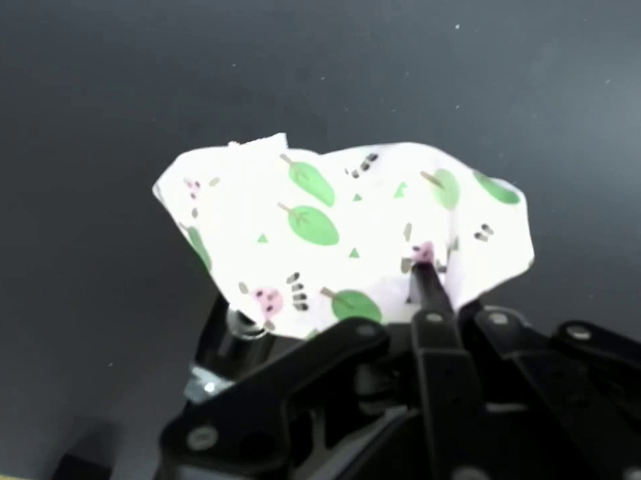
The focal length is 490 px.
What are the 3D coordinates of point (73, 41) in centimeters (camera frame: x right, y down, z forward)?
(-16.6, -13.4, 34.3)

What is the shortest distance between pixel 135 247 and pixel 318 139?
0.543 ft

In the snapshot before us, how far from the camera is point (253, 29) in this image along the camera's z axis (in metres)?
0.355

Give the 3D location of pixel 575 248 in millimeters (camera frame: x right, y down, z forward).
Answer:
(240, 8, 447)

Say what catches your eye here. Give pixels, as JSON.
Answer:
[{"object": "cloth", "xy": [322, 260]}]

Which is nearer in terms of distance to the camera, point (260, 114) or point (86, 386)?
point (260, 114)

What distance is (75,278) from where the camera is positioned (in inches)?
15.48

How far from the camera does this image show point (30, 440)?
16.94 inches

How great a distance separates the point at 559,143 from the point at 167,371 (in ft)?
1.284

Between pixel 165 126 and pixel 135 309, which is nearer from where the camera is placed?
pixel 165 126

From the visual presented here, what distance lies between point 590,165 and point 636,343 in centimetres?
36.3

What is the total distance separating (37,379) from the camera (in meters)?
0.414

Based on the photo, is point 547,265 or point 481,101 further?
point 547,265

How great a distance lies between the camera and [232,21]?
35.2cm

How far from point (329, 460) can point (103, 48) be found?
0.335 meters

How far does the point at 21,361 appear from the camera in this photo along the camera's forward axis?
0.408m

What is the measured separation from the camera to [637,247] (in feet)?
1.505

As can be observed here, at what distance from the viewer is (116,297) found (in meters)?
0.402
